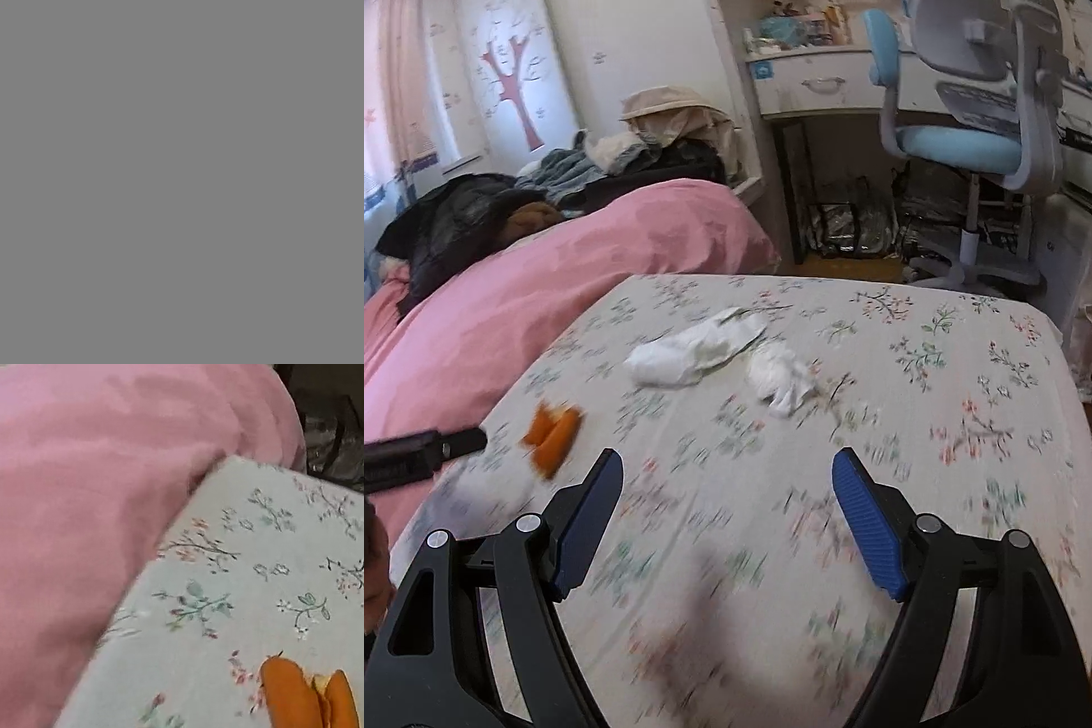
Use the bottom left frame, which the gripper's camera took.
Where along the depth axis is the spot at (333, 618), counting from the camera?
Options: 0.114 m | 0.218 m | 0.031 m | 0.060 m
0.218 m
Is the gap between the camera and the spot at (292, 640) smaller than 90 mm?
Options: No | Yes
No
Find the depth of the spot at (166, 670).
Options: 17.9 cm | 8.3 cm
17.9 cm
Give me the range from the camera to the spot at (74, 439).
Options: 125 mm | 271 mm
271 mm
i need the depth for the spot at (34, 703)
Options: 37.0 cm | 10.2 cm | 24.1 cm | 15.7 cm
15.7 cm
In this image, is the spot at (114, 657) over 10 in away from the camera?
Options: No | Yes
No
